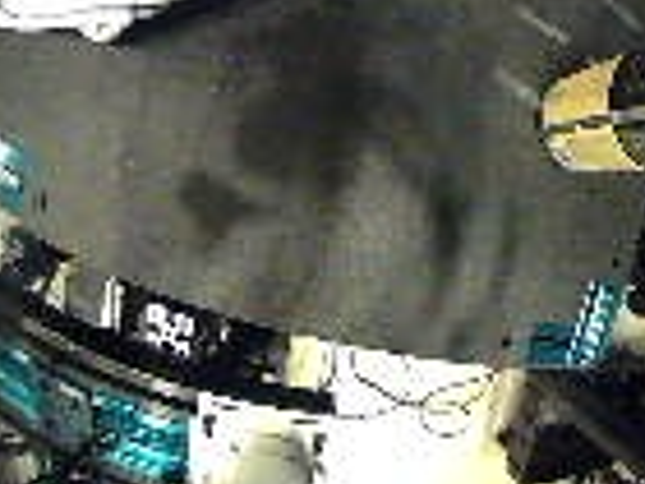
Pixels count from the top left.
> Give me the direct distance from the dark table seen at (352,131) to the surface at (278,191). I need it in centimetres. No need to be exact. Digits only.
6
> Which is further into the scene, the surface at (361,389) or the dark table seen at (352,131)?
surface at (361,389)
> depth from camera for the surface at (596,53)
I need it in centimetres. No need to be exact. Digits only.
20
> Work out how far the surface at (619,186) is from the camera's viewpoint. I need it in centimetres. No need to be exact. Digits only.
22
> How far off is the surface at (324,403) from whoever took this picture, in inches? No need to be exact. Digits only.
14
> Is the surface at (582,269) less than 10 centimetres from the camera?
No
